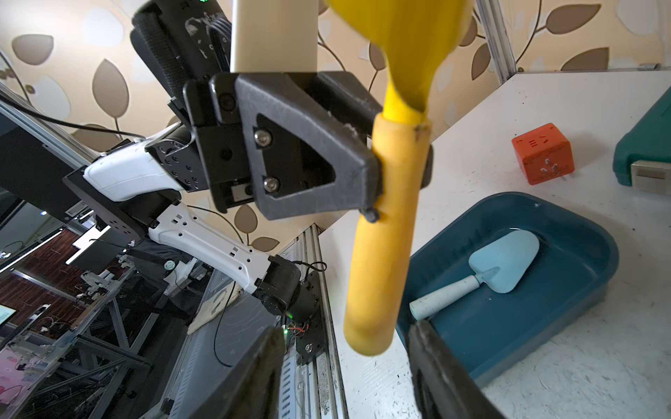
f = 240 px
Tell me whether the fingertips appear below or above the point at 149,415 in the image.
above
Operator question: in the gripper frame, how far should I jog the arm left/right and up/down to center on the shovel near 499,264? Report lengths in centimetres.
right 22.0 cm, then down 12.9 cm
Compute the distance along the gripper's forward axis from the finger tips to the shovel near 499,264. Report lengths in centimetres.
~19.9 cm
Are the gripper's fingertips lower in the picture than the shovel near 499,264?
yes
